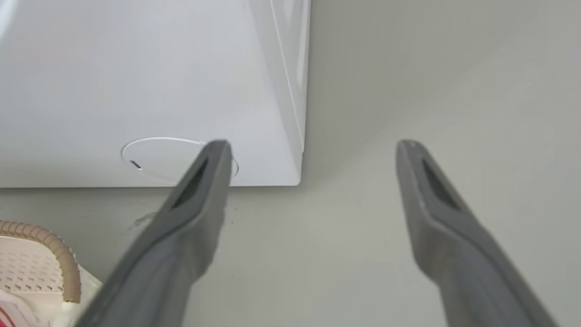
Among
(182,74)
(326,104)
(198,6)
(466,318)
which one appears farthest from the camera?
(326,104)

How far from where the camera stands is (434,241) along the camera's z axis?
0.273 feet

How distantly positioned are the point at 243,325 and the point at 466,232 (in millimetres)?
394

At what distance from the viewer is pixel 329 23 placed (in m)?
0.623

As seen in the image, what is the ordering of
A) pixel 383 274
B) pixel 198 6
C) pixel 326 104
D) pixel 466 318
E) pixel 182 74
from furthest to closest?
pixel 326 104 → pixel 383 274 → pixel 182 74 → pixel 198 6 → pixel 466 318

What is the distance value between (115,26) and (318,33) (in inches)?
15.87

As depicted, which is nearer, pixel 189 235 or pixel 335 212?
pixel 189 235

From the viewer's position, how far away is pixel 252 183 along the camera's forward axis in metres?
0.464

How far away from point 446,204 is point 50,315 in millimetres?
492

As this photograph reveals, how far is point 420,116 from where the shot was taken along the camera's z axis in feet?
1.704

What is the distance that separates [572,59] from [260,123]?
44.8 cm

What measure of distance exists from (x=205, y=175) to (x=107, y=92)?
26.3 cm

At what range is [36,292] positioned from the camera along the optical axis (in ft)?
1.485

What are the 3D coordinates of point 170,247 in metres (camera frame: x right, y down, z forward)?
(-0.022, 0.015, 0.079)

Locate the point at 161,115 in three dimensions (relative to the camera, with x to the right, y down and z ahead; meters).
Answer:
(-0.108, -0.041, 0.350)

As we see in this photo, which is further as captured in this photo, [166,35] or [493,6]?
[493,6]

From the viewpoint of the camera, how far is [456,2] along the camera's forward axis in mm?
601

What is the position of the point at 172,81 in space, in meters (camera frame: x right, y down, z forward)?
(-0.087, -0.062, 0.307)

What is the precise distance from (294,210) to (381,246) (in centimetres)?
10.6

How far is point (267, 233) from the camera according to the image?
0.477 meters

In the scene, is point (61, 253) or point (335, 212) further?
point (335, 212)

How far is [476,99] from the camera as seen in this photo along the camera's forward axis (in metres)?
0.517

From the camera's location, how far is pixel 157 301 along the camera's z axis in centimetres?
7.1
